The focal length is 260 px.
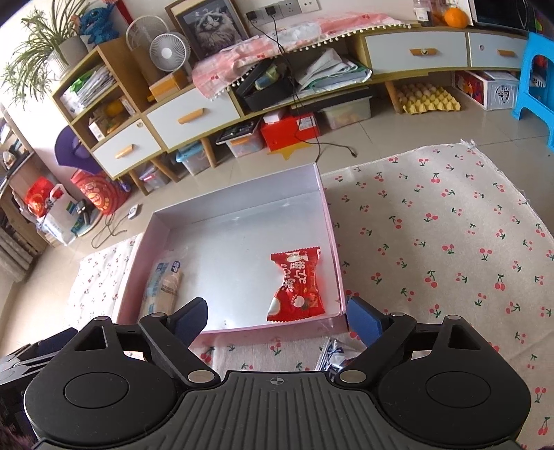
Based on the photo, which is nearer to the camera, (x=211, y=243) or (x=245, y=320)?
(x=245, y=320)

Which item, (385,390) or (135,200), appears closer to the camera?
(385,390)

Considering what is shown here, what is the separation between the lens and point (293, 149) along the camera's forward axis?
100.6 cm

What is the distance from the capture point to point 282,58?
0.813m

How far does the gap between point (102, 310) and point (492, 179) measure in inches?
23.21

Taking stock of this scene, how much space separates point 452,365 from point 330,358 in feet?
0.500

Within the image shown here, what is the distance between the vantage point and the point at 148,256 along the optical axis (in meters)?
0.324

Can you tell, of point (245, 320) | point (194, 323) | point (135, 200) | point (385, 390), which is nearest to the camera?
point (385, 390)

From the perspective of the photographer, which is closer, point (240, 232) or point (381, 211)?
point (381, 211)

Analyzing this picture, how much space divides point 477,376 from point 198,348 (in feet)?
0.831

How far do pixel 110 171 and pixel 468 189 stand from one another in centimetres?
138.6

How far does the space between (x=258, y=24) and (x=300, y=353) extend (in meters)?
1.175

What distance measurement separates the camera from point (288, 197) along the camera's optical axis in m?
0.340

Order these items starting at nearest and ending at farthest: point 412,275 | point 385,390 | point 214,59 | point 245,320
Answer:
point 385,390 < point 412,275 < point 245,320 < point 214,59

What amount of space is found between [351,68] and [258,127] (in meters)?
0.460

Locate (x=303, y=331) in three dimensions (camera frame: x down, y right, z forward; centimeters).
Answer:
(7.6, 2.1, 20.3)

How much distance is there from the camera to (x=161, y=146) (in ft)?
3.309

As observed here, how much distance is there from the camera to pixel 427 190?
27.2 centimetres

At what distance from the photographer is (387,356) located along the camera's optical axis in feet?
0.208

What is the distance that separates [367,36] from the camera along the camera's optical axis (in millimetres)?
661

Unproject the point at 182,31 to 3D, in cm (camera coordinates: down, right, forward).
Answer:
(-89.9, -41.5, 79.7)

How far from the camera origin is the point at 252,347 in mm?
231

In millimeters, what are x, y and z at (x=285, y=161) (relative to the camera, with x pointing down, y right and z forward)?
(-300, 29, 974)
